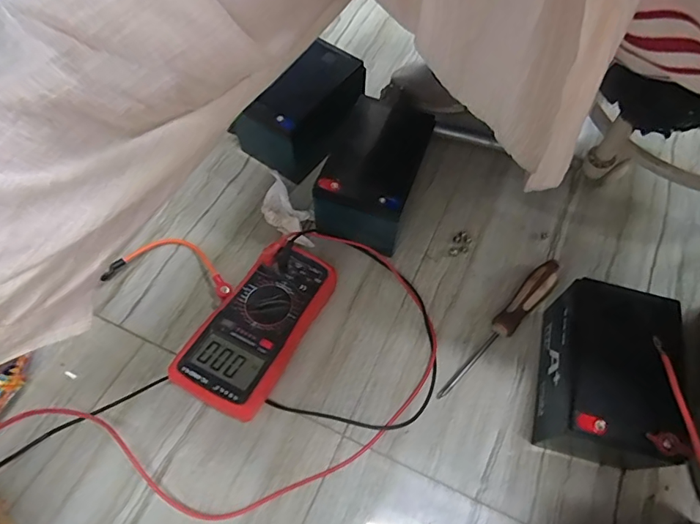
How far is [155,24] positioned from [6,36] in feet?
0.206

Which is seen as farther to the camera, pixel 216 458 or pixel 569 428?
pixel 216 458

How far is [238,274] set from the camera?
0.559m

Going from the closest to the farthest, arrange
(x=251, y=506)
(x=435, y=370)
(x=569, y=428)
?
1. (x=569, y=428)
2. (x=251, y=506)
3. (x=435, y=370)

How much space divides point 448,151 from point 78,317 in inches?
20.97

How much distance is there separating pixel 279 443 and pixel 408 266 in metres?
0.253

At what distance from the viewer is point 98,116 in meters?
0.209

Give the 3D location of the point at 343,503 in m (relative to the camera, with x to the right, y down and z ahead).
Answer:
(-0.006, 0.239, 0.449)

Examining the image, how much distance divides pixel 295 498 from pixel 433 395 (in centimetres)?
17.4

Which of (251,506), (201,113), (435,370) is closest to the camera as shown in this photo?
(201,113)

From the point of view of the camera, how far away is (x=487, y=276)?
56.3 centimetres

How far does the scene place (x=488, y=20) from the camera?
24.4cm

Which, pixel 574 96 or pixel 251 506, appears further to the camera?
pixel 251 506

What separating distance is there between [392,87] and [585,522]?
0.589 metres

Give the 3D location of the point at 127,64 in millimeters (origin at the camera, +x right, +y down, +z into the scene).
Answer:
(-93, -83, 197)

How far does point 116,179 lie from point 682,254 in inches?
25.70

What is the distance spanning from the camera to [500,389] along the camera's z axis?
0.498 metres

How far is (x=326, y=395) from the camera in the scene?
19.51 inches

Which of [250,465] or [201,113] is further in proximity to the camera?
[250,465]

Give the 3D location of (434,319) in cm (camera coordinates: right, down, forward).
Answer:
(10.2, 6.9, 53.8)

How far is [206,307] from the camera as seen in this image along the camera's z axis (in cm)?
54.5

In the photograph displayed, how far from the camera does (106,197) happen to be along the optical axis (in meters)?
0.221

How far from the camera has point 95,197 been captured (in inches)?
8.64
